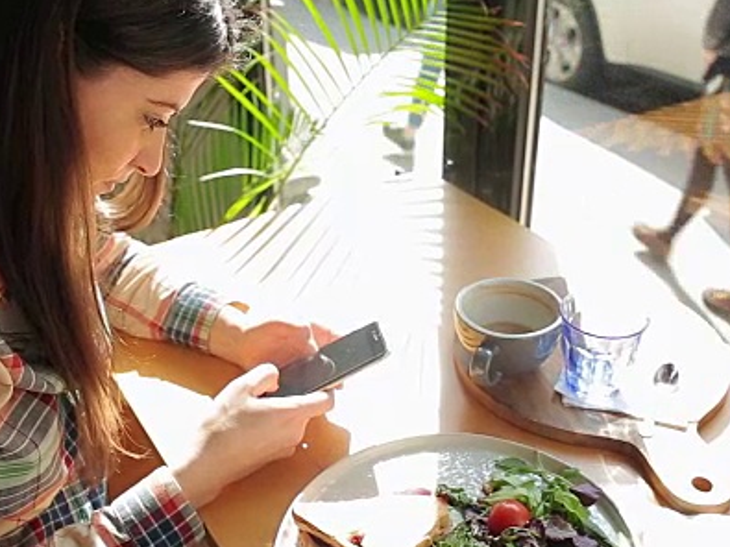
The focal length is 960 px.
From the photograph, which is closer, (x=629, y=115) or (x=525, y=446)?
(x=525, y=446)

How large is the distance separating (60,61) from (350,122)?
40.2 inches

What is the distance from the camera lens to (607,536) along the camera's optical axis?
700 millimetres

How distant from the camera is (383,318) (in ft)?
3.31

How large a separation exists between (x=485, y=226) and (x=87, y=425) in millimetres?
575

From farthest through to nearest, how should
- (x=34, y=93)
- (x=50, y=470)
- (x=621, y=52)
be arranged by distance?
(x=621, y=52), (x=50, y=470), (x=34, y=93)

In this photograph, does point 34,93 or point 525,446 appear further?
point 525,446

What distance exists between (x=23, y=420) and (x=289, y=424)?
0.21 metres

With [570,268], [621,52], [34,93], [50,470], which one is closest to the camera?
[34,93]

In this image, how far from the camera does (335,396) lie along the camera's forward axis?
89cm

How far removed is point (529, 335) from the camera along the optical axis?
0.85 metres

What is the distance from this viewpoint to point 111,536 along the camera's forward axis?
0.77 meters

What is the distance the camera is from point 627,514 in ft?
2.37

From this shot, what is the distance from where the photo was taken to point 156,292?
1.00 m

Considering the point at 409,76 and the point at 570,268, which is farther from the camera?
the point at 409,76

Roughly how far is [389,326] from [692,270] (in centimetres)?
62

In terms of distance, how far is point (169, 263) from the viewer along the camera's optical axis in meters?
1.07

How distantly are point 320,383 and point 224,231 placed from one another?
0.39m

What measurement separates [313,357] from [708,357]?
0.38 metres

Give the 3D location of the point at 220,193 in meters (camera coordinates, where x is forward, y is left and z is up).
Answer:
(1.83, 0.27, 0.15)

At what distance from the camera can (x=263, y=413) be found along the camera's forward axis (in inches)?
31.6

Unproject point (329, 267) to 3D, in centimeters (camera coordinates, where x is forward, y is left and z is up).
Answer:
(111, 4, 1)

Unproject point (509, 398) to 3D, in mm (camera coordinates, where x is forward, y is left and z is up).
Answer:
(853, -129, -112)
